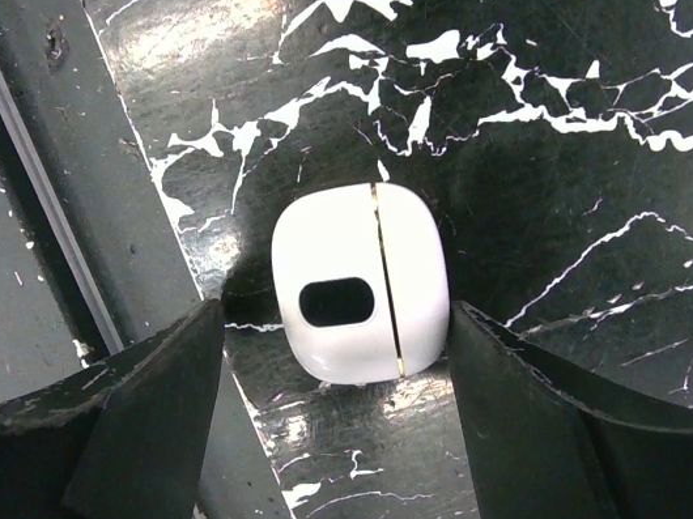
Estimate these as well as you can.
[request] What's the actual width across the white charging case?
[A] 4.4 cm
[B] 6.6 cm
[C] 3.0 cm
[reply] [A]
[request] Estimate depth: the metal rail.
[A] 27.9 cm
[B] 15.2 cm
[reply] [B]
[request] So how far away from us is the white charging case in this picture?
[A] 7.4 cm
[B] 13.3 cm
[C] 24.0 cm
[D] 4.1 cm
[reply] [B]
